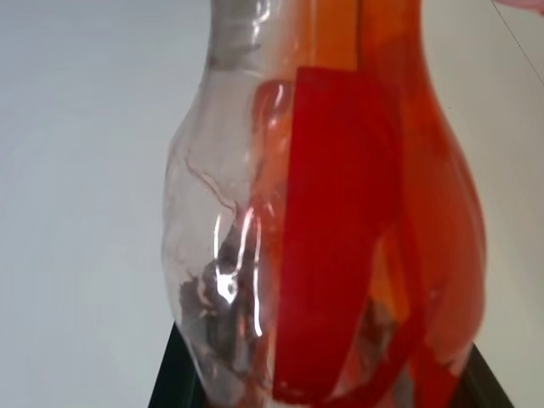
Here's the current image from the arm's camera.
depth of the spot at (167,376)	2.5 inches.
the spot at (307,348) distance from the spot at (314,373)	0.4 inches.
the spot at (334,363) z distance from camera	2.7 inches.
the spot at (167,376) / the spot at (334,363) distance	1.3 inches.
